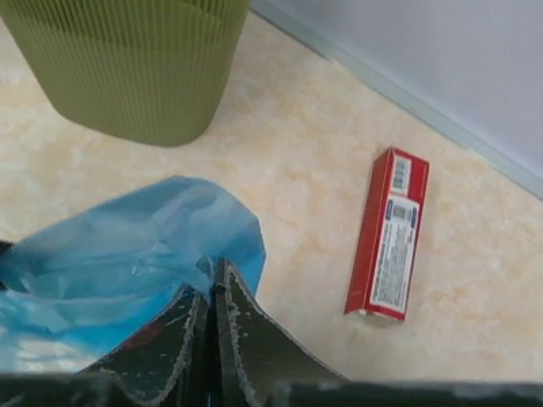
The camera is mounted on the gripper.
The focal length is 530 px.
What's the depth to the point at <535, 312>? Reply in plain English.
Measured from the camera, the point at <535, 312> is 605 millimeters away.
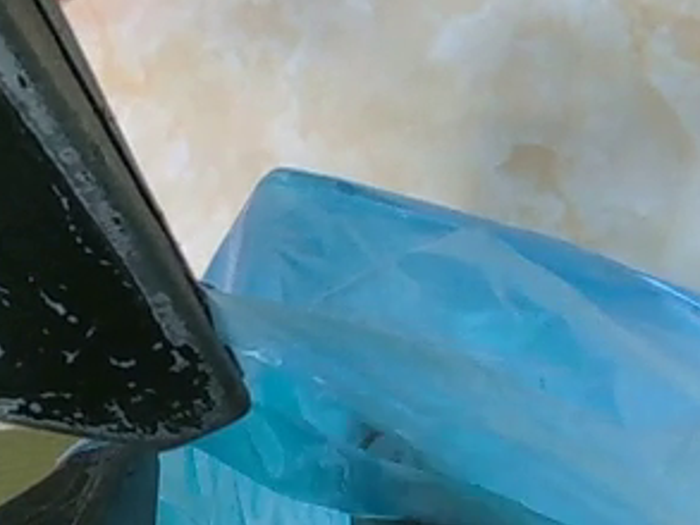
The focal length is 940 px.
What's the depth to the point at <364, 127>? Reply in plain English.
Measured from the camera, the point at <364, 127> is 351 millimeters away.
